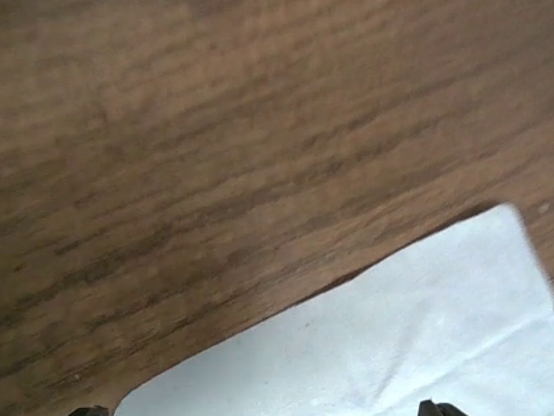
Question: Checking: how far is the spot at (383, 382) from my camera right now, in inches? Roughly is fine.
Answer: around 6in

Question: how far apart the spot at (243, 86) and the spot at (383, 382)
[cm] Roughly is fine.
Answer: around 9cm

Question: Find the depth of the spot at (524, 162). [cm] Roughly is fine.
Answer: around 17cm

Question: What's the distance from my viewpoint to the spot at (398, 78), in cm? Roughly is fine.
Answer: around 16cm

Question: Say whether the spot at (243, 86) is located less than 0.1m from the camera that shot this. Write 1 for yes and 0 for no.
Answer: 0

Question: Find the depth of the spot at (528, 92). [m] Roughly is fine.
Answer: around 0.17m

